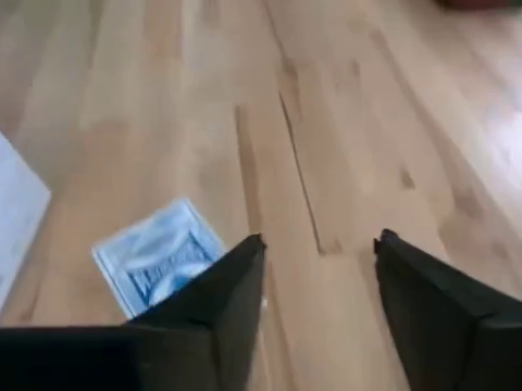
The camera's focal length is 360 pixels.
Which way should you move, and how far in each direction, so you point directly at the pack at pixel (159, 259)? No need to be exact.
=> left 9cm; down 6cm
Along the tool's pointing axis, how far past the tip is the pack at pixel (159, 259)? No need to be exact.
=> 9cm
